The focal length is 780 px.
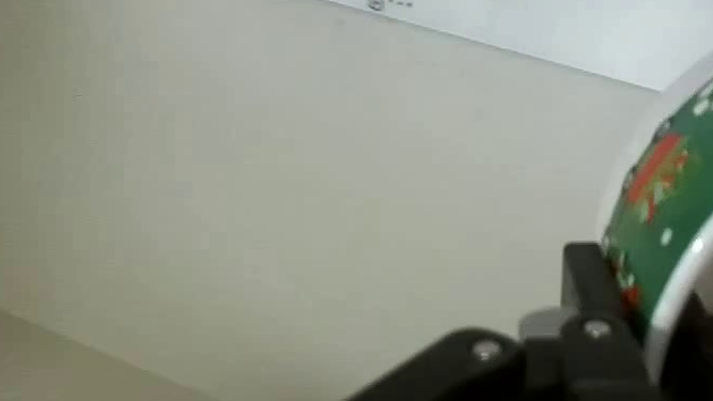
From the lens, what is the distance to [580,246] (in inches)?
6.31

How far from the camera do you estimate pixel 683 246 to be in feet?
0.413

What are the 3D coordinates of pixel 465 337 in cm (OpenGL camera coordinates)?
(1.7, -2.1, -12.0)

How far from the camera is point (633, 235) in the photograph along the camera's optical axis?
142mm

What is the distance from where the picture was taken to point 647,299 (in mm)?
132

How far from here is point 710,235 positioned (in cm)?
12.3

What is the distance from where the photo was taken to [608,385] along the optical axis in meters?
0.100

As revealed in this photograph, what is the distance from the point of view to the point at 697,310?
0.129 m

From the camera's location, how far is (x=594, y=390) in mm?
99

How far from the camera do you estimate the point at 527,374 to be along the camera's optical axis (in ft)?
0.392
